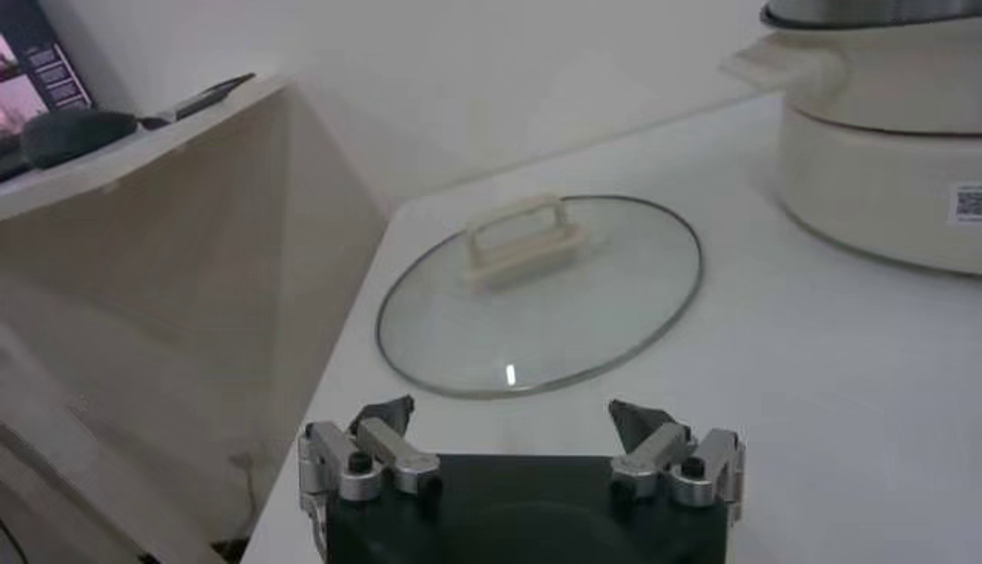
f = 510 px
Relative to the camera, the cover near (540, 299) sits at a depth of 41 centimetres.
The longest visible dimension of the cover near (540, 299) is 27 centimetres.
